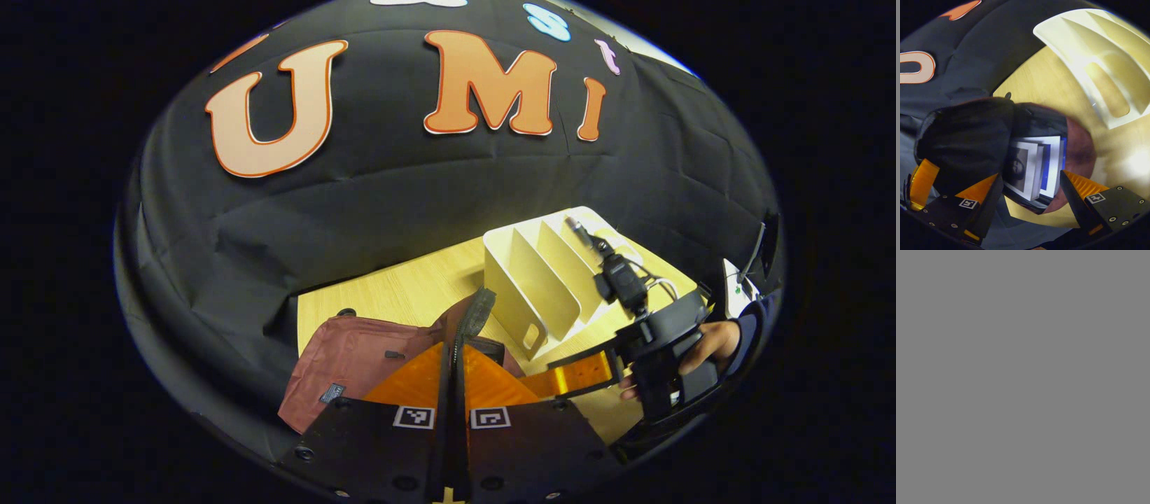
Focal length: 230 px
**Depth difference? the desk at pixel <413, 294> vs. the maroon schoolbag at pixel <350, 367>. Reply in plain English.**
The desk at pixel <413, 294> is 0.265 metres farther back.

**Estimate depth: pixel <447, 355>. Reply in plain English.**
The camera is 0.123 metres from pixel <447, 355>.

**Ranking the cream bookshelf at pixel <553, 272> and pixel <369, 237> by distance from the camera, which comes out farther? Reply in plain English.**
That's pixel <369, 237>.

**Range to pixel <450, 287>? Reply in plain English.**
Maybe 0.586 metres.

**the depth at pixel <578, 307>? Reply in plain English.**
It's roughly 0.339 metres from the lens.

